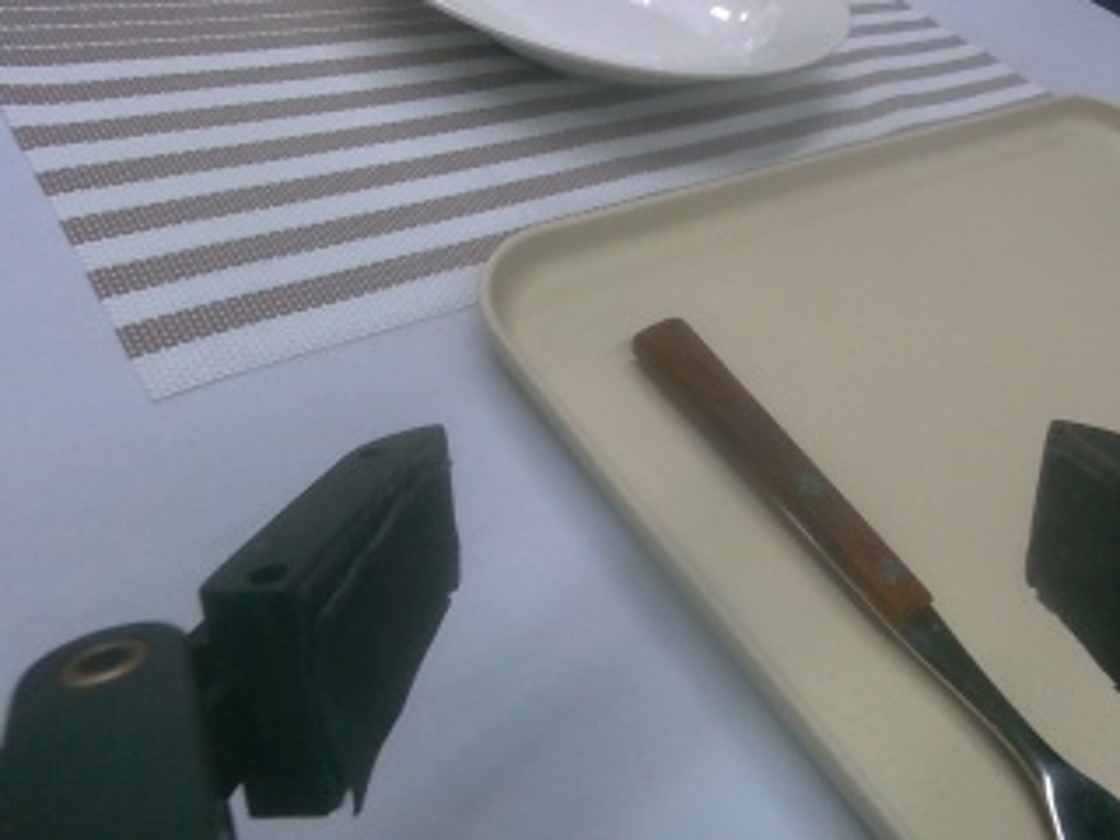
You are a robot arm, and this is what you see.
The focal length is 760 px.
> how long is the brown wooden handle
I need it in meters.
0.100
